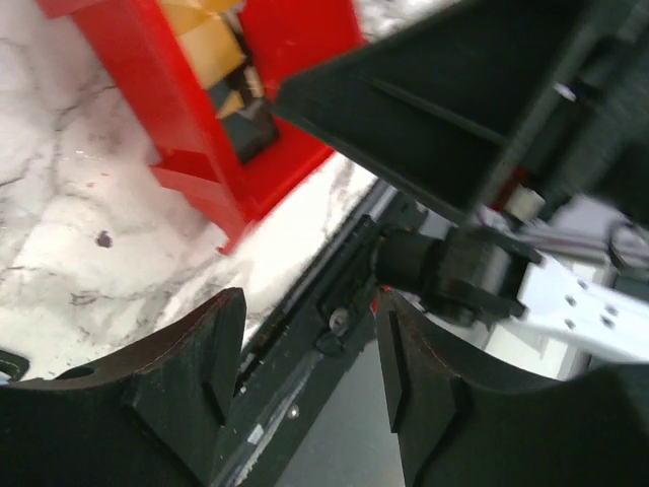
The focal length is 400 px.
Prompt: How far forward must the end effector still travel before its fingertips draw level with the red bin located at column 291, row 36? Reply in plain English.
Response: The red bin: 16.6 cm.

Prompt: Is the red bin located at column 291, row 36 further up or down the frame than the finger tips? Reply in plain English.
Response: In the frame, the red bin located at column 291, row 36 appears further up.

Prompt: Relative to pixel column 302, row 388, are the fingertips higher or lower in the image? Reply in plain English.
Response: The fingertips are higher in the image.

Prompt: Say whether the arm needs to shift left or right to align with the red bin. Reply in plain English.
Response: left

